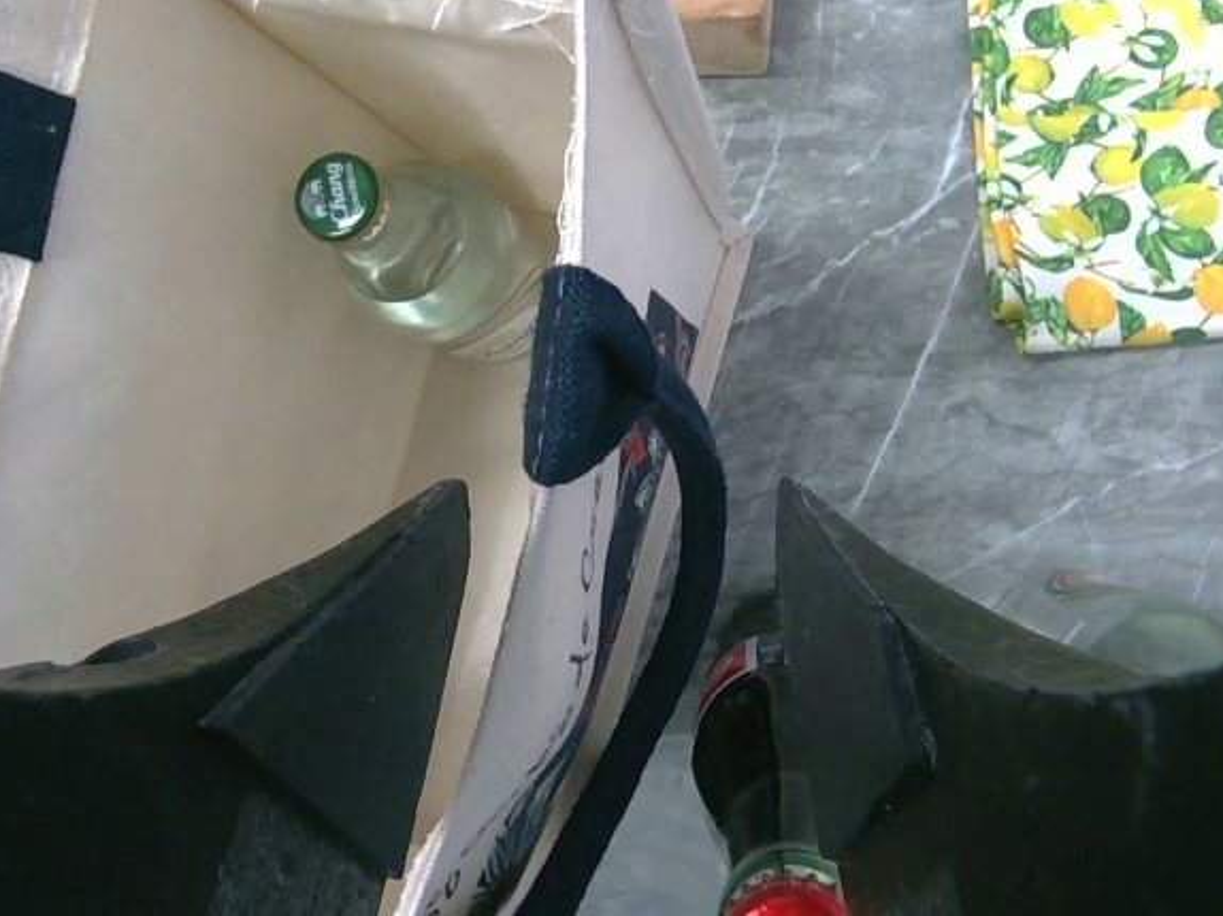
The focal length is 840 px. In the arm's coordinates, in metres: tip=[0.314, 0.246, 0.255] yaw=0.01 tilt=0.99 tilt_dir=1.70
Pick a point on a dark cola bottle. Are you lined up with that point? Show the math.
Dark cola bottle: at (751, 778)
Going straight down, the gripper lands at: (741, 493)
Offset right in the picture ≈ 0.018 m
Offset up in the picture ≈ -0.064 m
Picture right, in the arm's axes = (cos(yaw), sin(yaw)) = (cos(0.01), sin(0.01)) = (1.000, 0.010)
Picture up, in the arm's axes = (-sin(yaw), cos(yaw)) = (-0.010, 1.000)
Move = offset right × picture right + offset up × picture up = 0.018 × (1.000, 0.010) + (-0.064) × (-0.010, 1.000) = (0.019, -0.064) m
Target = tip + move = (0.314, 0.246) + (0.019, -0.064) = (0.333, 0.182) m
Distance to move = √(0.019² + (-0.064)²) = 0.067 m
Lined up (within 0.02 m)? 0.067 ≥ 0.02, so no
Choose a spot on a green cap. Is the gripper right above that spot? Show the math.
Green cap: at (339, 186)
Going straight down, the gripper lands at: (741, 493)
Offset right in the picture ≈ -0.100 m
Offset up in the picture ≈ 0.090 m
Picture right, in the arm's axes = (cos(yaw), sin(yaw)) = (cos(0.01), sin(0.01)) = (1.000, 0.010)
Picture up, in the arm's axes = (-sin(yaw), cos(yaw)) = (-0.010, 1.000)
Move = offset right × picture right + offset up × picture up = -0.100 × (1.000, 0.010) + 0.090 × (-0.010, 1.000) = (-0.101, 0.089) m
Target = tip + move = (0.314, 0.246) + (-0.101, 0.089) = (0.213, 0.335) m
Distance to move = √((-0.101)² + 0.089²) = 0.135 m
Lined up (within 0.02 m)? 0.135 ≥ 0.02, so no
